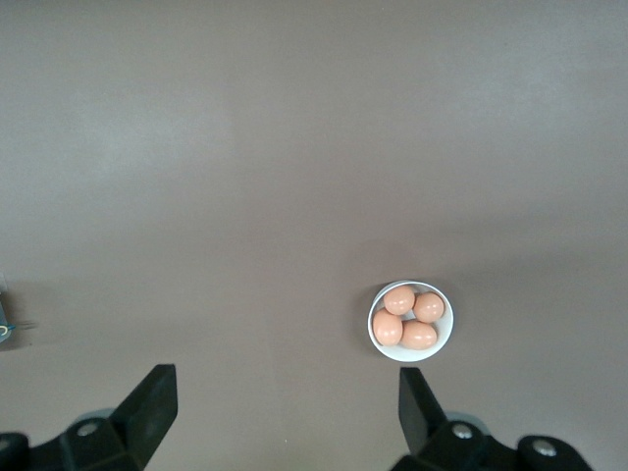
Tell me the distance between the camera and the point at column 161, row 110. 20.4 in.
Looking at this photo, is the point at column 570, row 26 farther from the camera than the point at column 143, row 367? Return a boolean. False
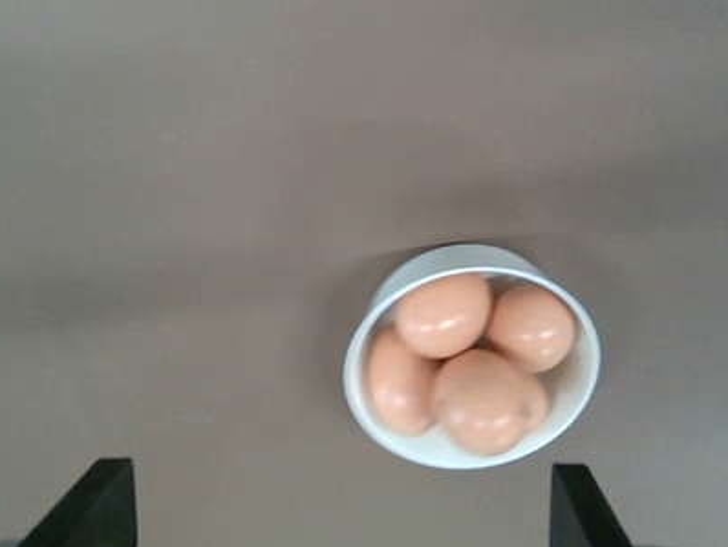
Tell me the distance between the camera and the point at column 161, row 81. 12.3 in.
